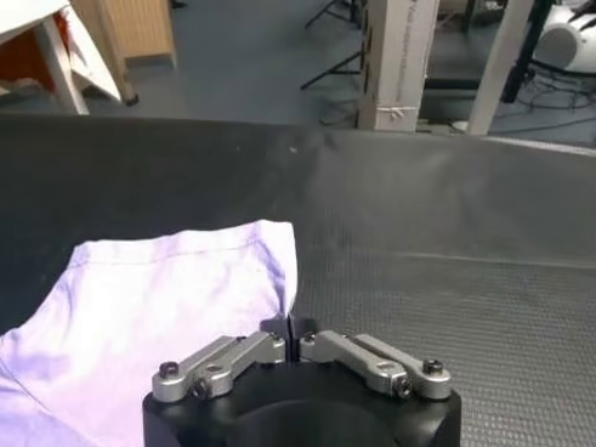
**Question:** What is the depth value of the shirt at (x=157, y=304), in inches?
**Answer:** 9.1 in

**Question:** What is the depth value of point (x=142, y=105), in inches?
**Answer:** 83.2 in

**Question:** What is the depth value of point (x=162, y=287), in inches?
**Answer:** 9.4 in

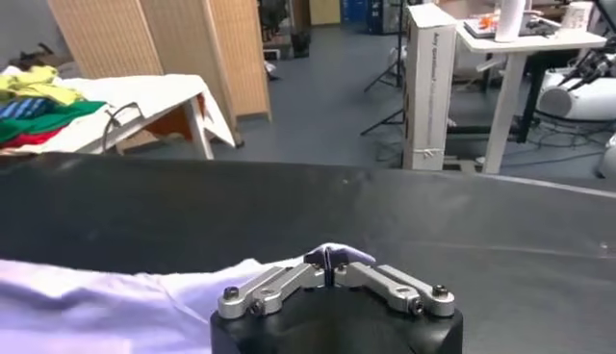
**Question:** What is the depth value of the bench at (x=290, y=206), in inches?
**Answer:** 16.7 in

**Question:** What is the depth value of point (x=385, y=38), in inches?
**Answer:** 200.3 in

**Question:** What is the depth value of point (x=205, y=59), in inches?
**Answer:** 81.2 in

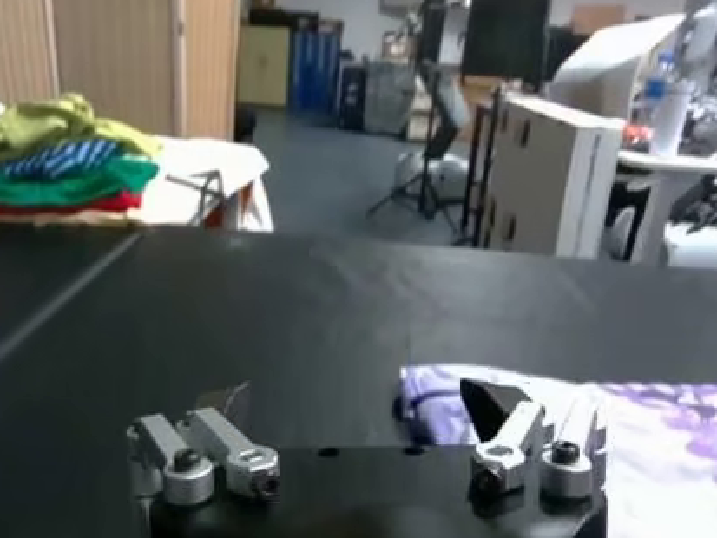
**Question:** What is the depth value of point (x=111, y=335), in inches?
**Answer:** 18.8 in

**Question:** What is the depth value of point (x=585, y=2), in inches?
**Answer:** 274.7 in

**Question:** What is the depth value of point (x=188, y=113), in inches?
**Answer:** 86.4 in

